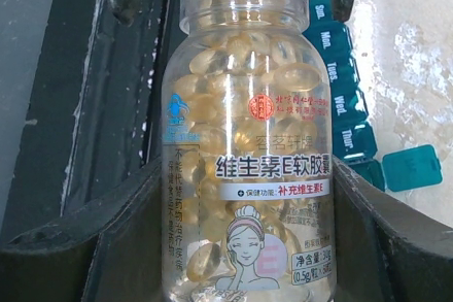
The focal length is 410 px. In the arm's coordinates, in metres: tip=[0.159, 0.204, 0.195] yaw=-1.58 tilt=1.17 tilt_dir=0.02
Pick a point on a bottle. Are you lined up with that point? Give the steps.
Bottle: at (245, 118)
Where the gripper would land if it went straight down: (249, 162)
Error right in the image ≈ 0.004 m
Error up in the image ≈ 0.001 m
Image right, in the arm's axes = (cos(yaw), sin(yaw)) = (cos(-1.58), sin(-1.58)) = (-0.009, -1.000)
Image up, in the arm's axes = (-sin(yaw), cos(yaw)) = (1.000, -0.009)
Move = error right · image right + error up · image up = 0.004 · (-0.009, -1.000) + 0.001 · (1.000, -0.009) = (0.001, -0.004) m
Target = tip + move = (0.159, 0.204) + (0.001, -0.004) = (0.160, 0.200) m
Distance to move = √(0.001² + (-0.004)²) = 0.004 m
Lined up (within 0.02 m)? 0.004 < 0.02, so yes
